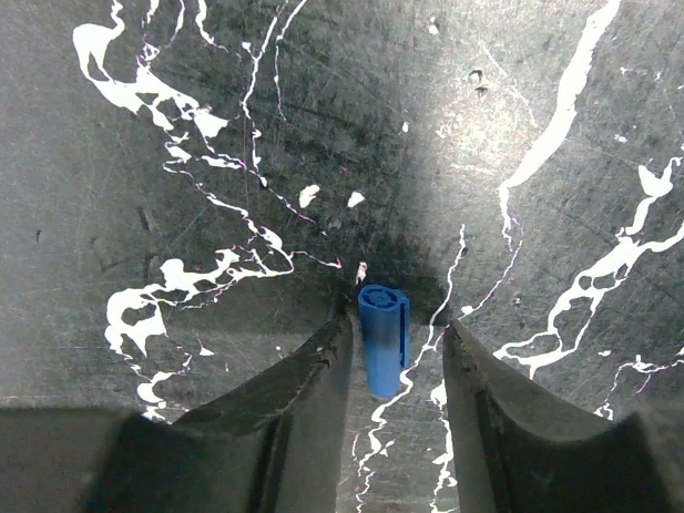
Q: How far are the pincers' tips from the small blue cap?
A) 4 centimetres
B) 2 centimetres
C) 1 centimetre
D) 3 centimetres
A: C
